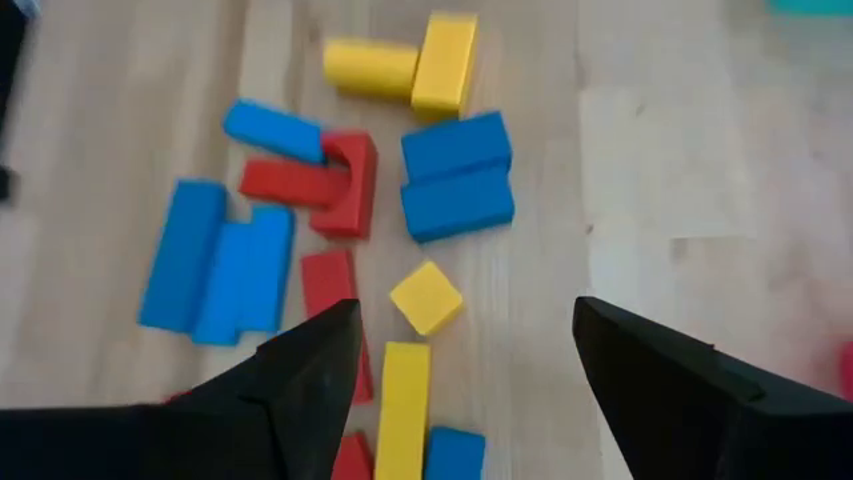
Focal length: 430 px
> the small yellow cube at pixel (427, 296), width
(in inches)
Just about 1.2in.
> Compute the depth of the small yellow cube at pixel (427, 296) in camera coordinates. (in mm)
230mm.
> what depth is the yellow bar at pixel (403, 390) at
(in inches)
The yellow bar at pixel (403, 390) sits about 9.3in away.
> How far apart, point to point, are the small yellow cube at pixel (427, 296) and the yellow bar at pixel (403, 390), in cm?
approx 5.4cm
